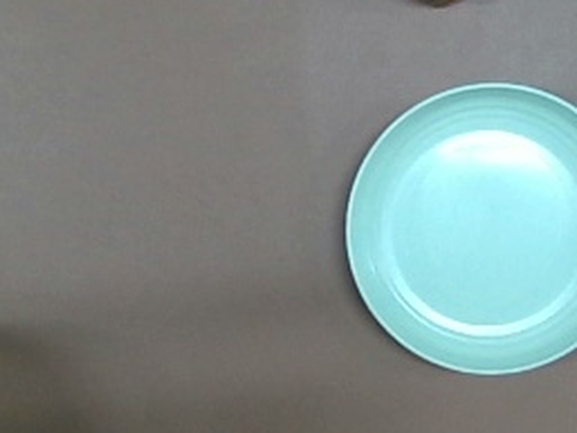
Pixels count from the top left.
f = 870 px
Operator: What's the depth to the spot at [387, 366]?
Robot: 61.4 centimetres
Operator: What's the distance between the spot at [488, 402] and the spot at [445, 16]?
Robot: 27.4 centimetres
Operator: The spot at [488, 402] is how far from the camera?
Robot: 60.5 centimetres
